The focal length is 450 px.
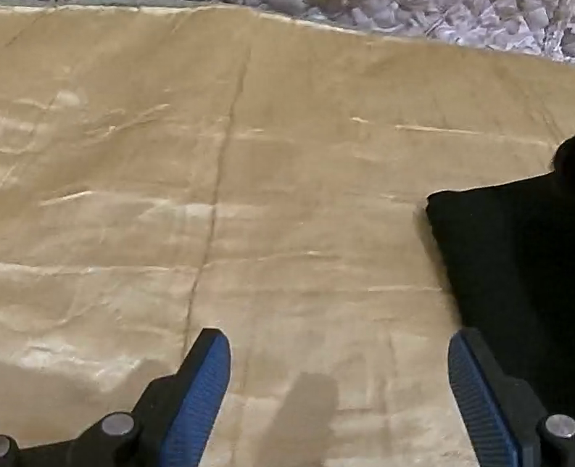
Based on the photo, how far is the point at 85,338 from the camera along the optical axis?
172 millimetres

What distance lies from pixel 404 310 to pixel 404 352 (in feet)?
0.074

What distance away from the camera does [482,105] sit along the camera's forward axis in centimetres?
33.4

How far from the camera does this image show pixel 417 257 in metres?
0.216

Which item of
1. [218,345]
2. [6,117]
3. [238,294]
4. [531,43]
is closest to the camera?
[218,345]

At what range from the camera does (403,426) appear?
156 millimetres

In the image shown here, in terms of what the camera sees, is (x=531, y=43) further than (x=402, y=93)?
Yes

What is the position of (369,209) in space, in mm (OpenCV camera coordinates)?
(44, -13, 237)

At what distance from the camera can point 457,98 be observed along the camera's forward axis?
33.6 centimetres

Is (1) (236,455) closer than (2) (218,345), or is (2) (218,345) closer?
(2) (218,345)

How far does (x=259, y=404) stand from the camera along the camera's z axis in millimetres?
160

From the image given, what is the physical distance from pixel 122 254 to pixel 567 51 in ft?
1.956

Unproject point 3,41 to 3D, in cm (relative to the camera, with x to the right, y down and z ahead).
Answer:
(-27.1, -17.3, 32.7)

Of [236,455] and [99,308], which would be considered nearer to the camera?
[236,455]

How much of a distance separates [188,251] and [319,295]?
6.5 cm

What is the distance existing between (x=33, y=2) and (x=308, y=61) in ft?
1.063

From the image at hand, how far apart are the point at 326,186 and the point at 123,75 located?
0.192 m

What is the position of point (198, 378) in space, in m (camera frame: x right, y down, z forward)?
(-0.021, 0.033, 0.097)

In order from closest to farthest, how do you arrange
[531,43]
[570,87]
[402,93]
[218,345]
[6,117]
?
1. [218,345]
2. [6,117]
3. [402,93]
4. [570,87]
5. [531,43]

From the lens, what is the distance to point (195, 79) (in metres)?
0.314

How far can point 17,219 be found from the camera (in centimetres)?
21.2

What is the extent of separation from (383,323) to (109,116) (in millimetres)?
221

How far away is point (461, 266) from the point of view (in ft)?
0.677
